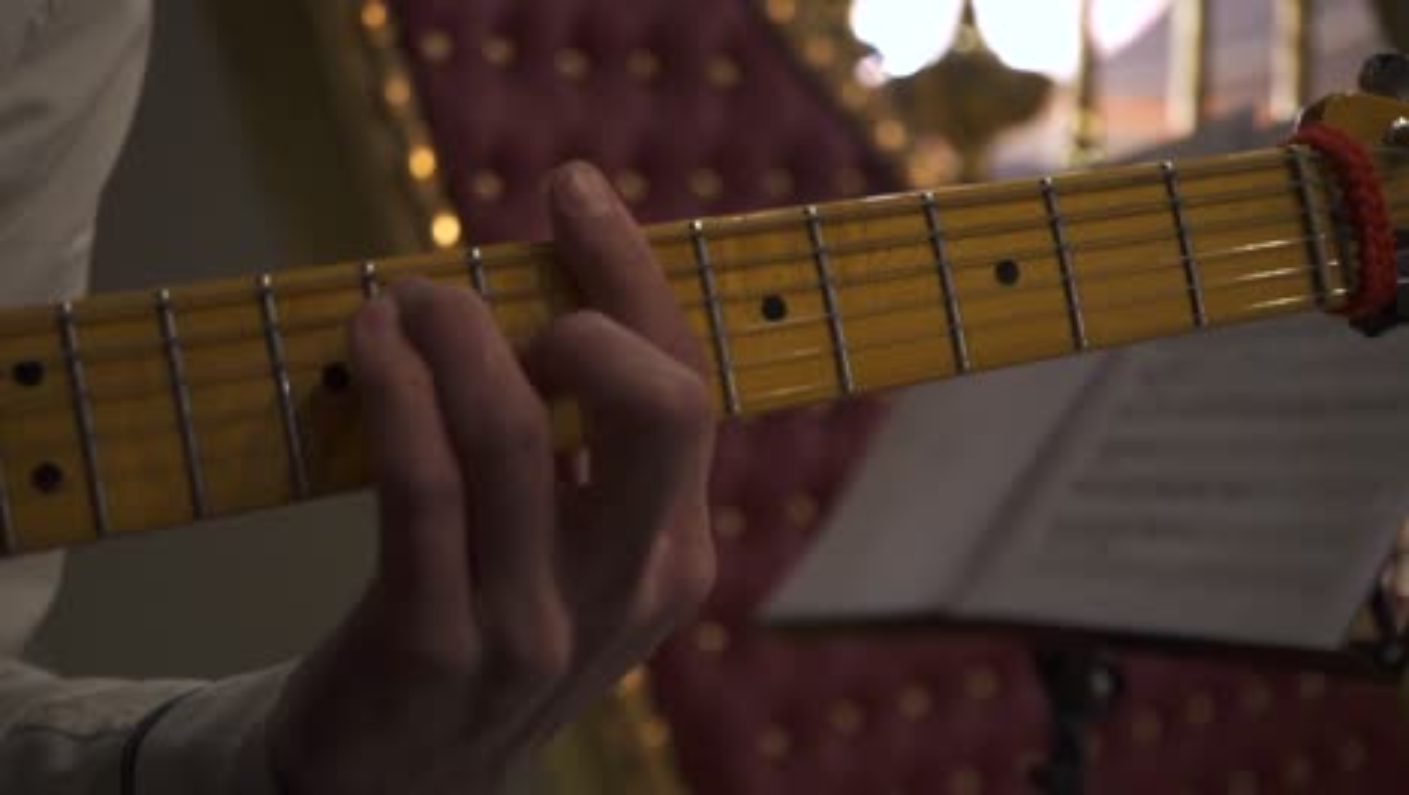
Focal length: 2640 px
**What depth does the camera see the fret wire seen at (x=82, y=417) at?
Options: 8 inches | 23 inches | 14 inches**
23 inches

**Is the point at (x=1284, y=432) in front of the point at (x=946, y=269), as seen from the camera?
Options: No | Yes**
No

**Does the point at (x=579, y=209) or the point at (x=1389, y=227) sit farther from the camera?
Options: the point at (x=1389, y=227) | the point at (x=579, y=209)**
the point at (x=1389, y=227)

